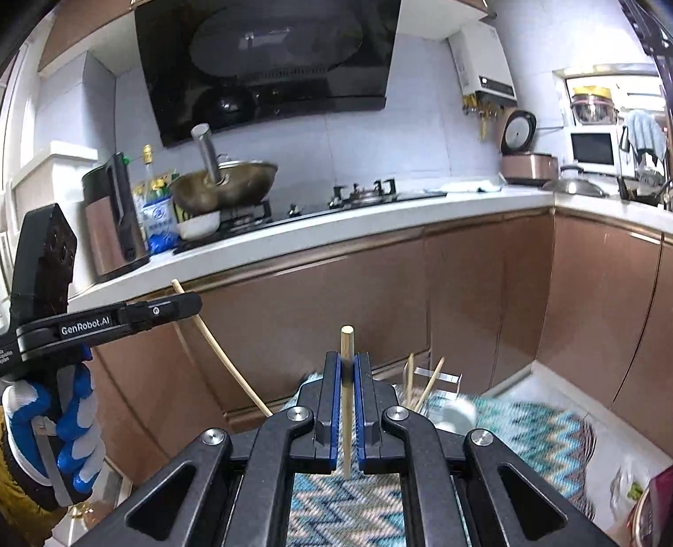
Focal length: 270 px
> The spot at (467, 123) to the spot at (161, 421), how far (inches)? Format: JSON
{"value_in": 68.8}
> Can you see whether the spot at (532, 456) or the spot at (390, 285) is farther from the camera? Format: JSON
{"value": "spot at (390, 285)"}
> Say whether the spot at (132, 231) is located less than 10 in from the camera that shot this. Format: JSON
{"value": false}
